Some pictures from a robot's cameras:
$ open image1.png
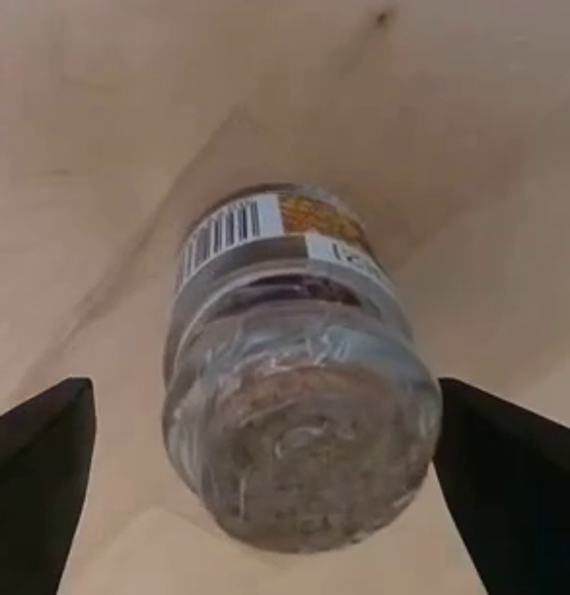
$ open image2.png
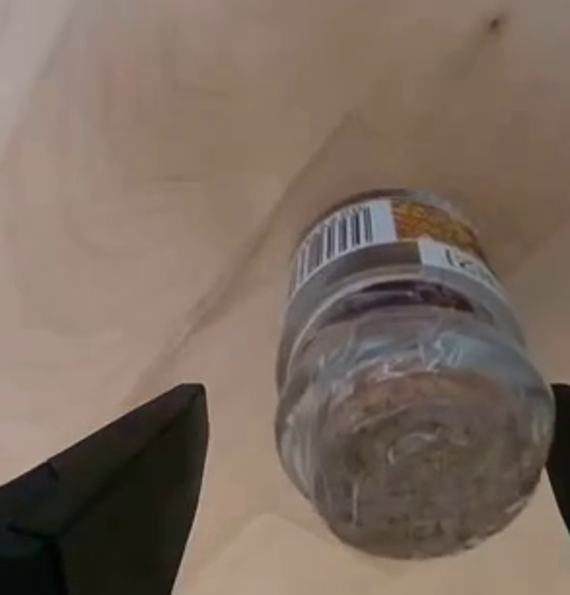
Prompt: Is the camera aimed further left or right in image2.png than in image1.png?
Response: Left

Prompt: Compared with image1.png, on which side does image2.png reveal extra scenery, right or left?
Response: Left

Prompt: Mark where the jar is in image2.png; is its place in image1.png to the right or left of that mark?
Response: Left

